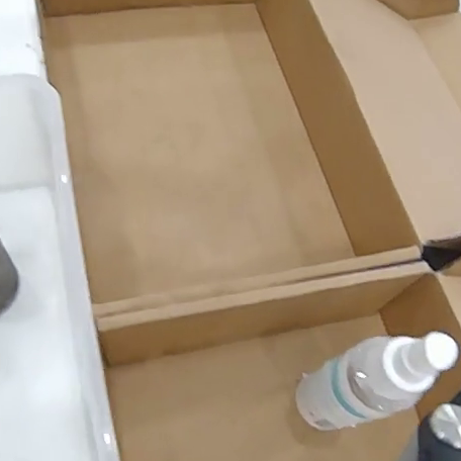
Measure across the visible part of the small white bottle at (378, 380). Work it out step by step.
Real size: about 4.0 cm
Endpoints: (363, 340), (391, 415)
Size in pixels = sqrt((391 - 363)^2 + (415 - 340)^2) = 80 px
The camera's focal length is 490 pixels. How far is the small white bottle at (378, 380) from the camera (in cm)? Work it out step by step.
Distance from the camera = focal length * real size / size in pixels = 490 * 4.0 / 80 = 24.5 cm
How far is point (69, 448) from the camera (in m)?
0.304
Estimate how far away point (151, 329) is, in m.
0.279
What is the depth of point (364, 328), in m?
0.359
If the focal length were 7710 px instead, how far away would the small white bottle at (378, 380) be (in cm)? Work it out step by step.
Distance from the camera = focal length * real size / size in pixels = 7710 * 4.0 / 80 = 385.5 cm
